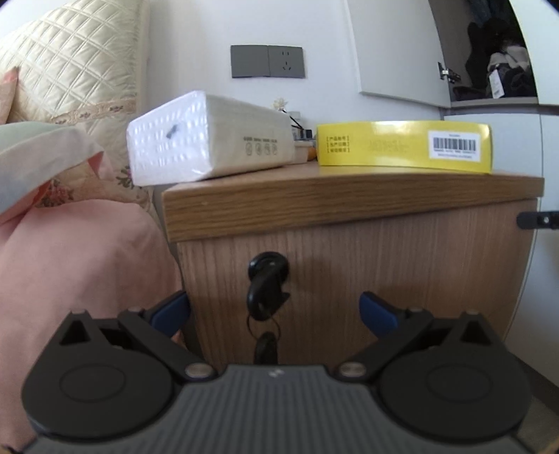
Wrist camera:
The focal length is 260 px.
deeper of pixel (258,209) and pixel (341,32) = pixel (341,32)
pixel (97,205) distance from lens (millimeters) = 276
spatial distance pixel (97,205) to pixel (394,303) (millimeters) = 346
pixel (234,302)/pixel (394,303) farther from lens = pixel (394,303)
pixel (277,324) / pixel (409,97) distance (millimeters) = 705
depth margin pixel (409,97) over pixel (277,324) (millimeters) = 439
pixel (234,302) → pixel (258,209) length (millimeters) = 54
